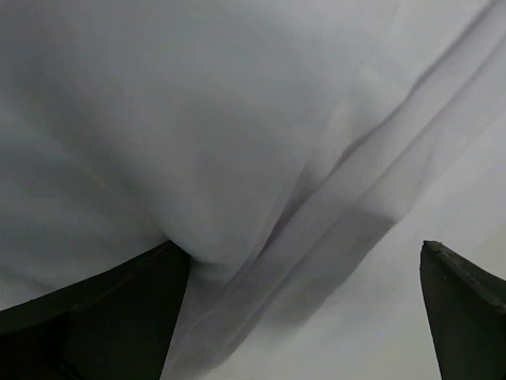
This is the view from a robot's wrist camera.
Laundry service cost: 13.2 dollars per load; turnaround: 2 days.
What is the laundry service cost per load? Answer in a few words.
13.2 dollars per load
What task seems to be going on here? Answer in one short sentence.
The gripper seems to be handling a piece of fabric, perhaps to fold or move it.
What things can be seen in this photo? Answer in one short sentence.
A pale, folded piece of fabric on a light surface, with two dark gripper fingers at the lower edges.
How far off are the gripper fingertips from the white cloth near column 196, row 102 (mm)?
61 millimetres
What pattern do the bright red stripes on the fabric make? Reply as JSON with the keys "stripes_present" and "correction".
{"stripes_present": false, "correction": "The fabric has no bright red stripes; it is a plain pale grey or white."}
